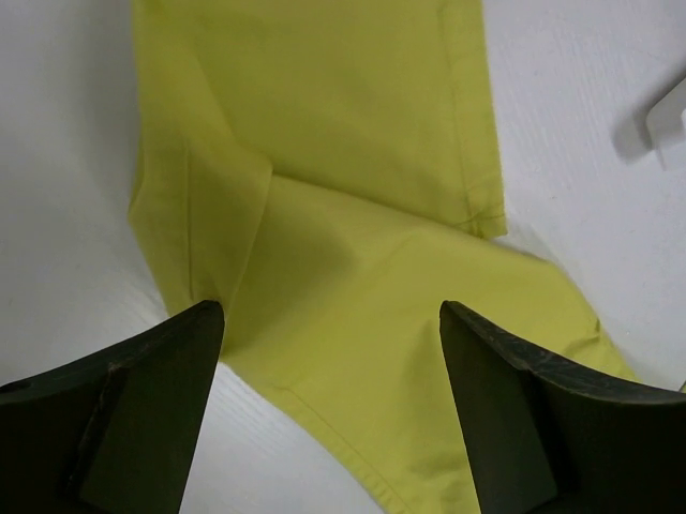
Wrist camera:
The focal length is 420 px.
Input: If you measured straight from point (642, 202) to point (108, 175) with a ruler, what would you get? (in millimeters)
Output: around 323 millimeters
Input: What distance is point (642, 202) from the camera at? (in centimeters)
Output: around 28.2 centimeters
